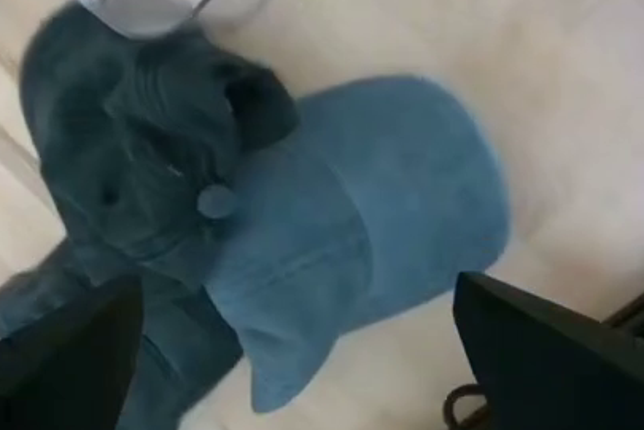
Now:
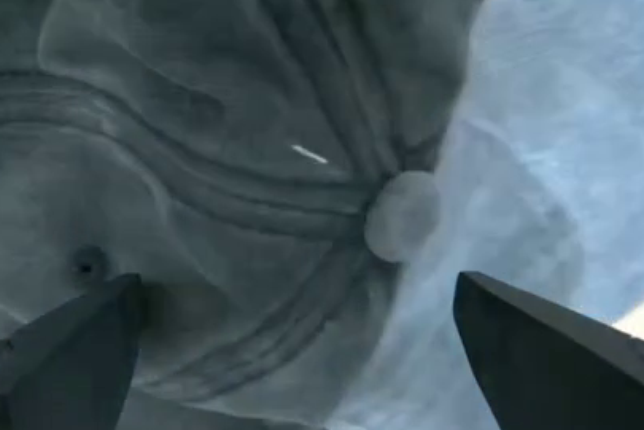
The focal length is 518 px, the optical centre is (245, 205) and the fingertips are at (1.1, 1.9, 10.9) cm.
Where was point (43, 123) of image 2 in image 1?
[103, 135]
